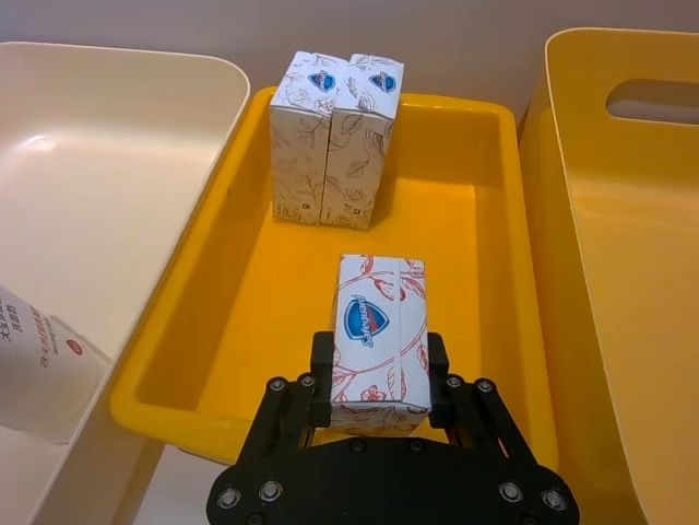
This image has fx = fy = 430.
Prompt: Work out whether point [488, 436] or the large yellow bin at [612, 273] is the more distant one.
A: the large yellow bin at [612, 273]
B: point [488, 436]
Response: A

Prompt: i need the depth for point [150, 22]
A: 24.4 inches
B: 12.2 inches
C: 49.0 inches
Response: B

Prompt: The large yellow bin at [612, 273] from point [150, 22], distance?
A: 25.2 inches
B: 14.9 inches
Response: B

